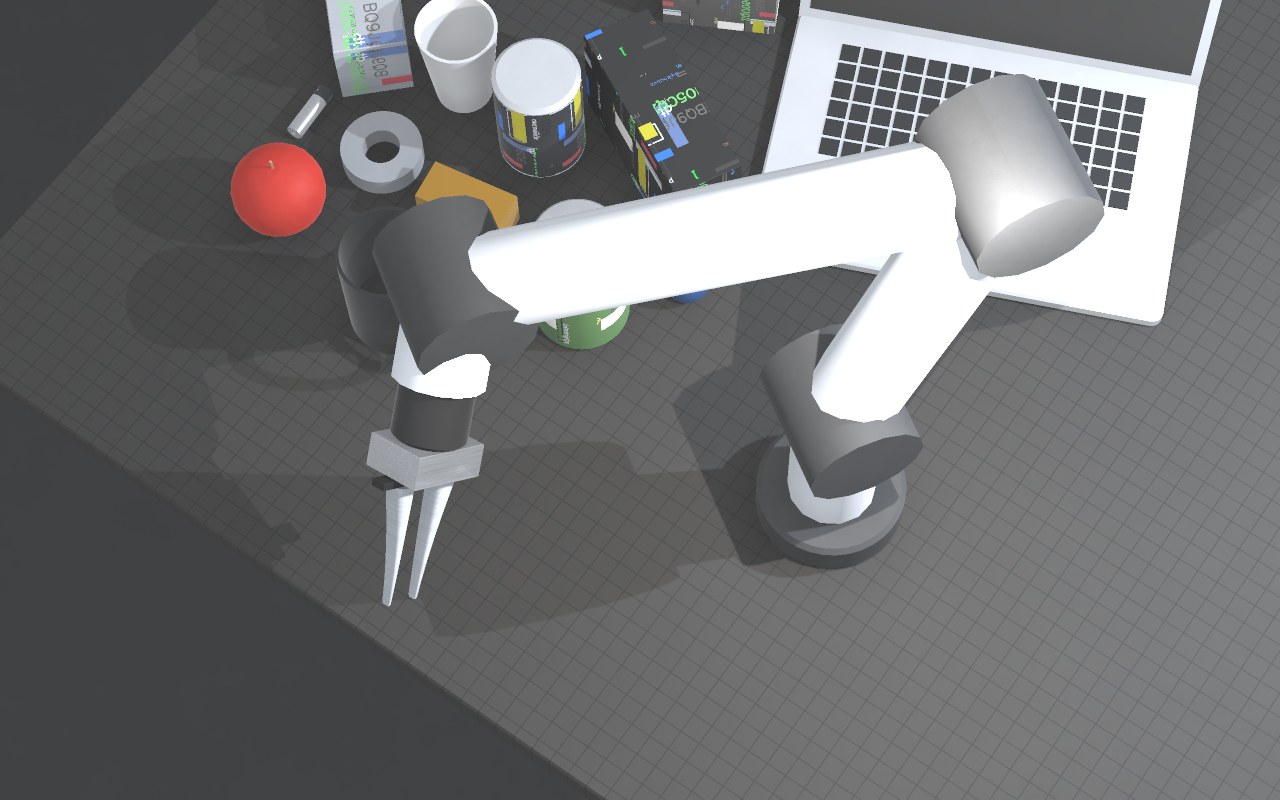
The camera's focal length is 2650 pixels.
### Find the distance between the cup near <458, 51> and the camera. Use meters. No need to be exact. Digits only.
2.3

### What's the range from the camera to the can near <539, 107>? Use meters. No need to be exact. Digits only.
2.2

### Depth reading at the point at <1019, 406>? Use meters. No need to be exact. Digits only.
2.2

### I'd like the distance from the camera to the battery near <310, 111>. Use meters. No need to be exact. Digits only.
2.3

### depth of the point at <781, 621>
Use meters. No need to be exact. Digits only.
2.1

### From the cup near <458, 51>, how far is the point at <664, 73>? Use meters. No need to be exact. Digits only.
0.2

